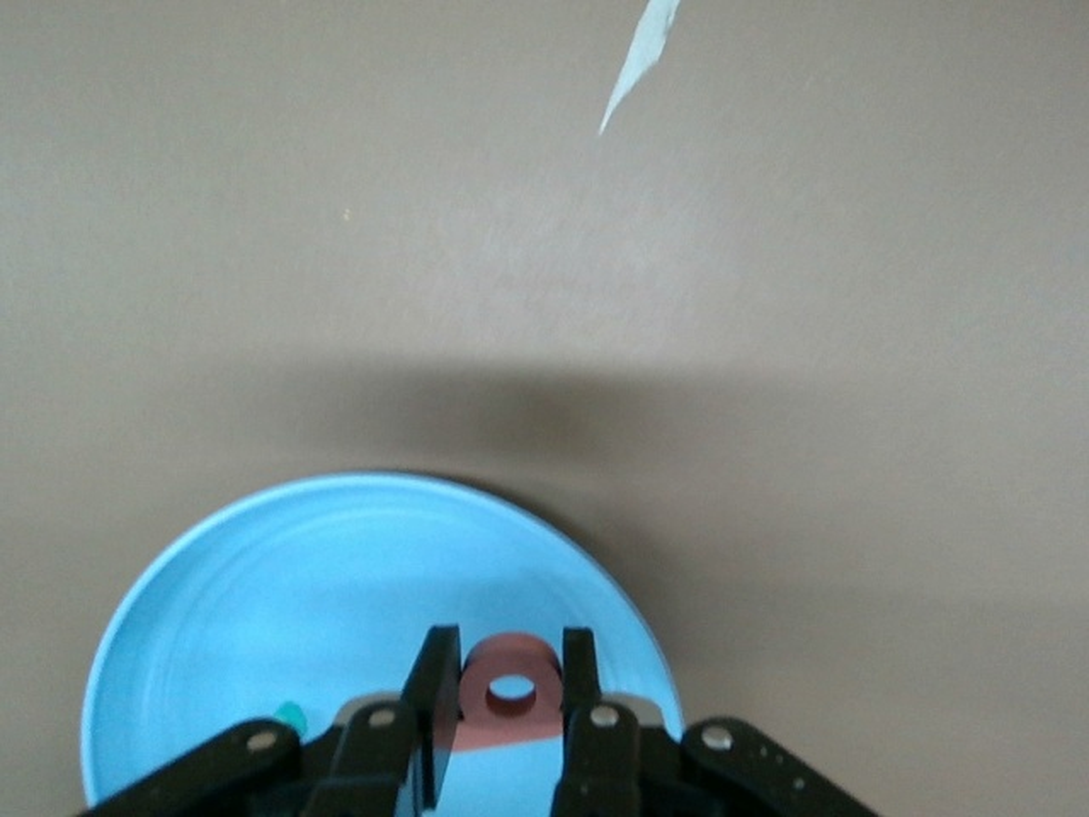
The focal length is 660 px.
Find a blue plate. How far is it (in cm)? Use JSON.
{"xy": [300, 599], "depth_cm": 22.5}
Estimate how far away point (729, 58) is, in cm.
20.4
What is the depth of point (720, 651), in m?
0.231
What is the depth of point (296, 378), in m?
0.221
